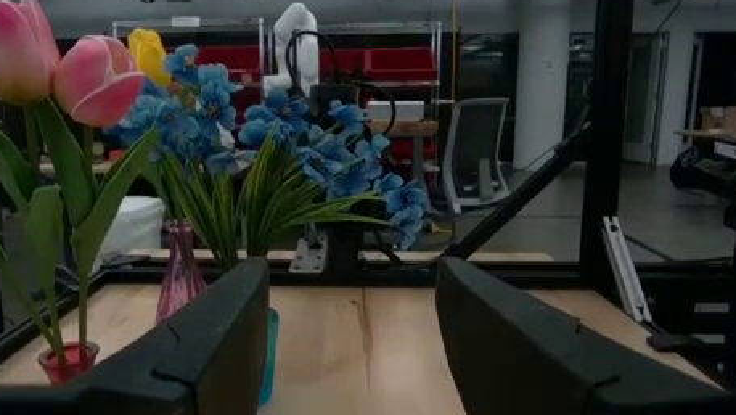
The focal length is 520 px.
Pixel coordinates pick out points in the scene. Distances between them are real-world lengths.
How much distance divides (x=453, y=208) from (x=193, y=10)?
3.477 metres

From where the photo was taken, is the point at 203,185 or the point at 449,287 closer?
the point at 449,287

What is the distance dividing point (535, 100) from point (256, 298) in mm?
5343

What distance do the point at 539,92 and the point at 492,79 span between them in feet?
1.468

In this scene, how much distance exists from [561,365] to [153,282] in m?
0.815

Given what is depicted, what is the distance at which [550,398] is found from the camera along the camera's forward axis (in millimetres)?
70

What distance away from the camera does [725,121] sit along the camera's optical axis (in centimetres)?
489.4

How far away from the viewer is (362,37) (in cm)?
482.1

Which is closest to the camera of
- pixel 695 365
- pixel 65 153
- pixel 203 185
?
pixel 65 153

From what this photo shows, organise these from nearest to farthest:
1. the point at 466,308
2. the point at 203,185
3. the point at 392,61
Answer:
the point at 466,308 < the point at 203,185 < the point at 392,61

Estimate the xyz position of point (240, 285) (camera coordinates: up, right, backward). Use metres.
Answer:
(-0.014, -0.022, -0.089)

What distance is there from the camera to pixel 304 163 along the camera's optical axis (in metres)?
0.383

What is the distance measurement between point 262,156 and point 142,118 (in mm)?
97

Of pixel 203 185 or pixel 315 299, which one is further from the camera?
pixel 315 299

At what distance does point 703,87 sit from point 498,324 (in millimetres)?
6380

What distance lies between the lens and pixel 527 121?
5100 millimetres

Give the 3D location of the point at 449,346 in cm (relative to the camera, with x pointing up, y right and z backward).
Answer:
(-2.7, 1.5, -10.3)

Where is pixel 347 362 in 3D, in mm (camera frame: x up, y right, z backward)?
(-166, -23, -563)

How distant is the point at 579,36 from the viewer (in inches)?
199.78

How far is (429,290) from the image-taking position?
0.789 metres

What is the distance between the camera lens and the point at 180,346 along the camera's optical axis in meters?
0.066

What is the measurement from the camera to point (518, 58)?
200.99 inches

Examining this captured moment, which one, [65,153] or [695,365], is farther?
[695,365]
